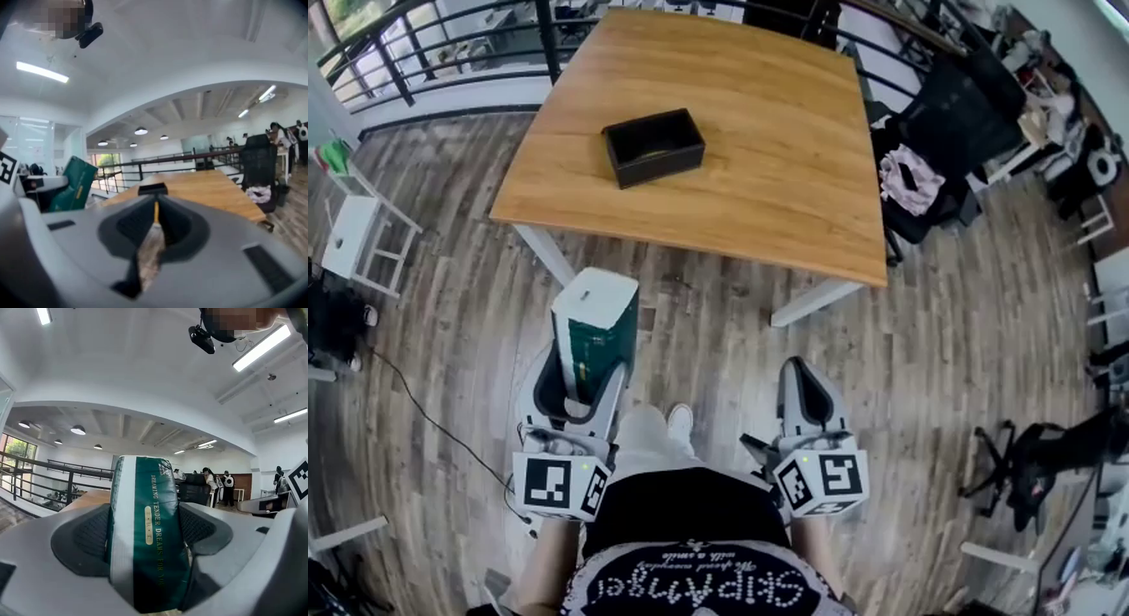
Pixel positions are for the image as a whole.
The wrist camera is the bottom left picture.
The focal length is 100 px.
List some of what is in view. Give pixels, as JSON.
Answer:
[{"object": "packet", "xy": [147, 529]}]

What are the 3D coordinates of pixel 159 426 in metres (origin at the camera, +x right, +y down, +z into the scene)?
(0.326, -1.875, 4.979)

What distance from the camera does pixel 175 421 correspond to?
1848 mm

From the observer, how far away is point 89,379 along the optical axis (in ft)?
4.422

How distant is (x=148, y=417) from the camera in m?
1.766

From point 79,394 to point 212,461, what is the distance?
6.338 metres

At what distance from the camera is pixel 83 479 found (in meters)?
5.275

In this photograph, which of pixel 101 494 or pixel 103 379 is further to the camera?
pixel 103 379

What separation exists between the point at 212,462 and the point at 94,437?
7.630 m

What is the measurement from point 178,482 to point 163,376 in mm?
2433

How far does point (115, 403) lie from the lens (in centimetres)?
147.7

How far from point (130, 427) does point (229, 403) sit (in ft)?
15.919

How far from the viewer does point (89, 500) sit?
74.0cm

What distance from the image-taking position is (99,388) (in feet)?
4.621

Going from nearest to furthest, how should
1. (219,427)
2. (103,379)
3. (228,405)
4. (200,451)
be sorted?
(103,379), (219,427), (228,405), (200,451)

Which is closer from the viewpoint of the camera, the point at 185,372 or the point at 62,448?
the point at 185,372

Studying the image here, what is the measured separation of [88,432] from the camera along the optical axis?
5697 millimetres

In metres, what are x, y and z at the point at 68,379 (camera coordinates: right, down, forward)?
(-1.727, -1.738, 1.193)
